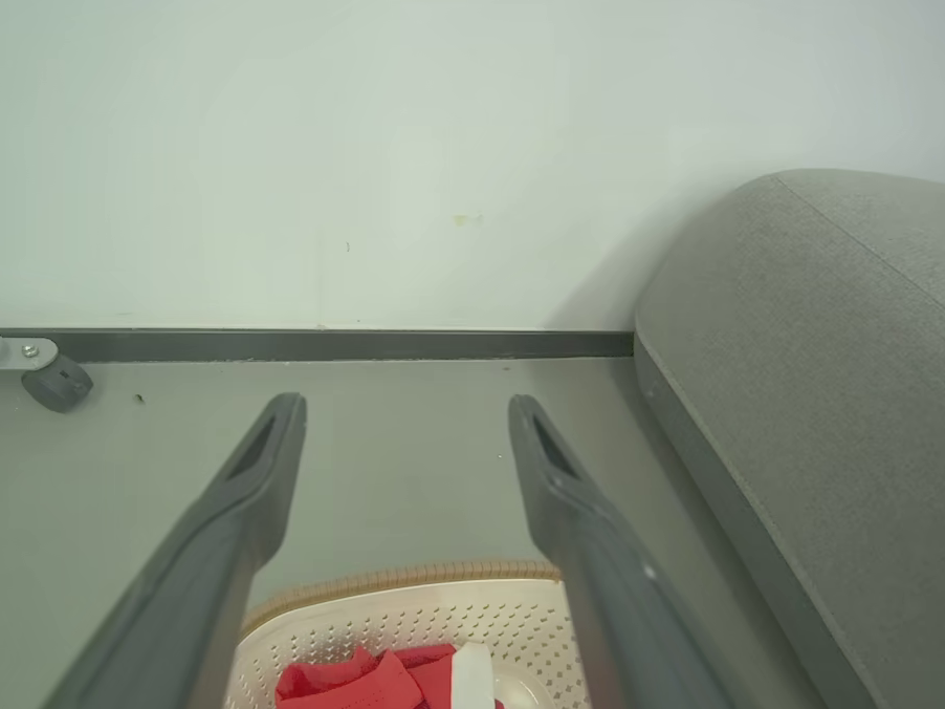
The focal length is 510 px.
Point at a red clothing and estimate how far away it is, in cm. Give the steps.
Location: (370, 701)
Endpoints: (276, 695), (451, 695)
Size in pixels = 451 − 276 = 175 px
Actual size ≈ 12.1 cm
Depth = focal length × actual size ÷ size in pixels = 510 × 12.1 ÷ 175 = 35.3 cm
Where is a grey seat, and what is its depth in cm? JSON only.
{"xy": [854, 313], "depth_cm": 38.9}
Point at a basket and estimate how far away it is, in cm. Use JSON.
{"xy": [490, 603], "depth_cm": 37.3}
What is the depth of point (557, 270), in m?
0.617
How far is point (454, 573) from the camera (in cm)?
34.3
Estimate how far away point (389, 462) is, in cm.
55.9
